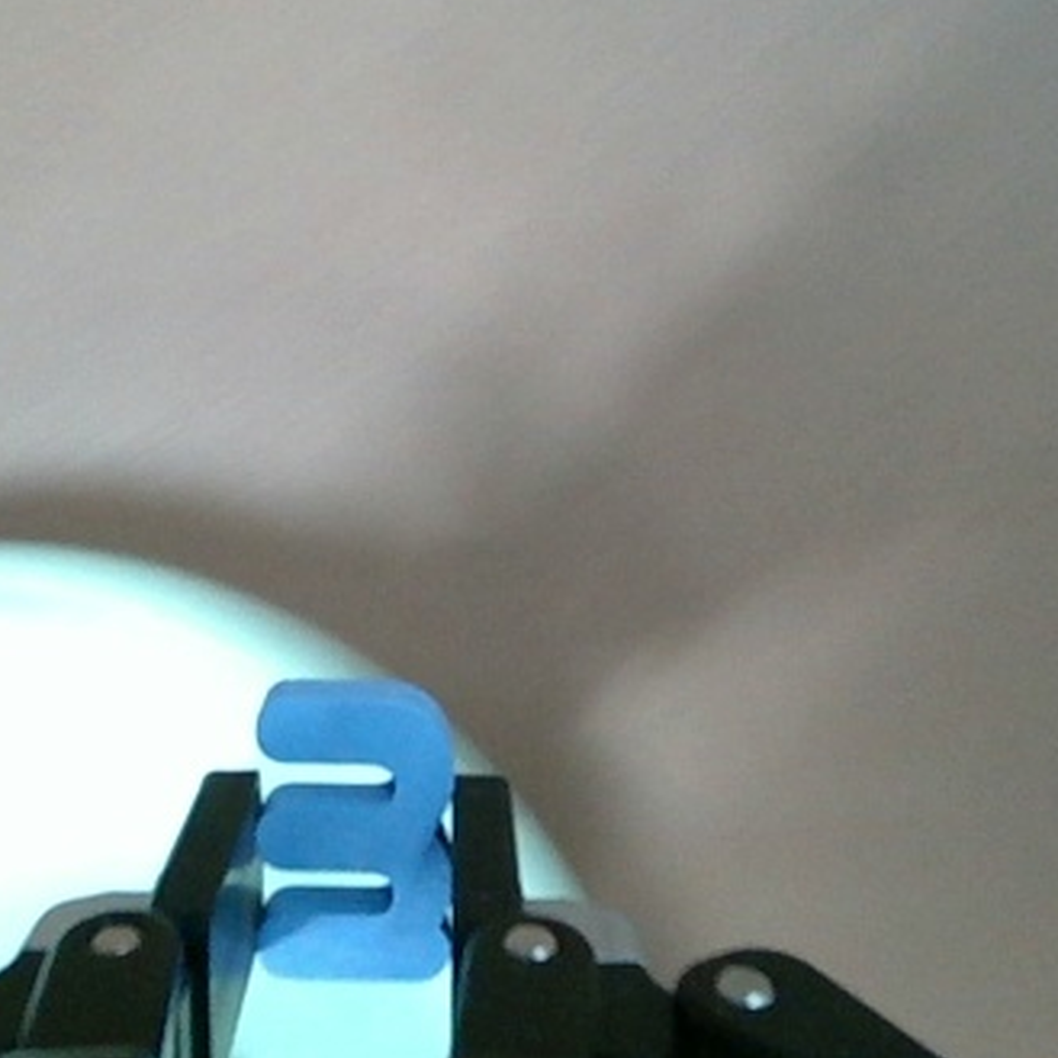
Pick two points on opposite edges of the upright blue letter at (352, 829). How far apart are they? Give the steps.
Real size ≈ 2.2 cm
Edges: (258, 829), (445, 829)
Size in pixels = 445 - 258 = 187 px
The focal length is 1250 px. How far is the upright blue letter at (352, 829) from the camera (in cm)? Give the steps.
Depth = focal length · real size / size in pixels = 1250 · 2.2 / 187 = 14.7 cm
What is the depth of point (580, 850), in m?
0.21
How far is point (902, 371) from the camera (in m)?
0.20
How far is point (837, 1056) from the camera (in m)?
0.10
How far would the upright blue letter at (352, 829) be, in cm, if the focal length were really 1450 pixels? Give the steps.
Depth = focal length · real size / size in pixels = 1450 · 2.2 / 187 = 17.1 cm
